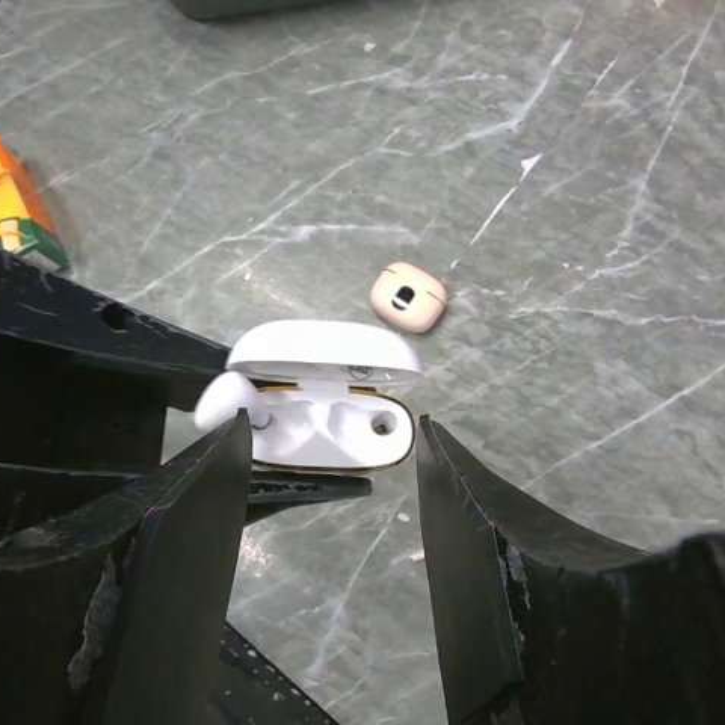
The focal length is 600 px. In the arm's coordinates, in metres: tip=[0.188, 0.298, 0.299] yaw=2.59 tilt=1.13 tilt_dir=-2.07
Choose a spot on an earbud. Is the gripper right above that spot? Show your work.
Earbud: at (230, 393)
Spot straight below the gripper: (338, 440)
Offset right in the image ≈ -0.027 m
Offset up in the image ≈ 0.011 m
Image right, in the arm's axes = (cos(yaw), sin(yaw)) = (cos(2.59), sin(2.59)) = (-0.852, 0.524)
Image up, in the arm's axes = (-sin(yaw), cos(yaw)) = (-0.524, -0.852)
Move = offset right × image right + offset up × image up = -0.027 × (-0.852, 0.524) + 0.011 × (-0.524, -0.852) = (0.017, -0.024) m
Target = tip + move = (0.188, 0.298) + (0.017, -0.024) = (0.205, 0.274) m
Length of the move = √(0.017² + (-0.024)²) = 0.029 m
Lined up (within 0.02 m)? 0.029 ≥ 0.02, so no
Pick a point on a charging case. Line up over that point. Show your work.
Charging case: at (320, 369)
Spot straight below the gripper: (338, 440)
Offset right in the image ≈ -0.005 m
Offset up in the image ≈ 0.019 m
Image right, in the arm's axes = (cos(yaw), sin(yaw)) = (cos(2.59), sin(2.59)) = (-0.852, 0.524)
Image up, in the arm's axes = (-sin(yaw), cos(yaw)) = (-0.524, -0.852)
Move = offset right × image right + offset up × image up = -0.005 × (-0.852, 0.524) + 0.019 × (-0.524, -0.852) = (-0.006, -0.019) m
Target = tip + move = (0.188, 0.298) + (-0.006, -0.019) = (0.182, 0.279) m
Length of the move = √((-0.006)² + (-0.019)²) = 0.01992 m
Already lined up (within 0.02 m)? 0.01992 < 0.02, so yes
